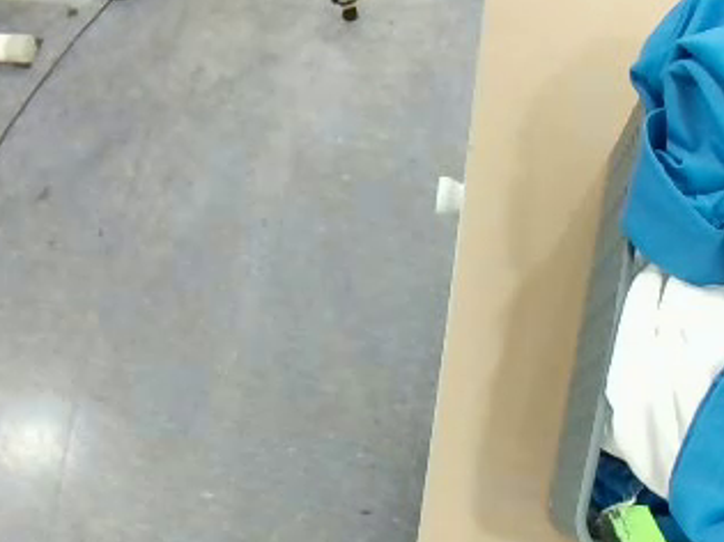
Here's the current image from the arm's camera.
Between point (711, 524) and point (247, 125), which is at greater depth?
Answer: Point (247, 125)
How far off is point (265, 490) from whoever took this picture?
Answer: About 1.36 meters
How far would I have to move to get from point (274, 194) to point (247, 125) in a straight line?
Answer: About 0.15 meters
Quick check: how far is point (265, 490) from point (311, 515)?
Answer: About 0.09 meters
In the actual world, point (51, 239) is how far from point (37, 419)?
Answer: About 0.33 meters
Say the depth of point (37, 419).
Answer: About 1.40 meters
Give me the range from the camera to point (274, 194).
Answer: About 1.50 meters
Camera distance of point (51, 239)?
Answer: About 1.49 meters
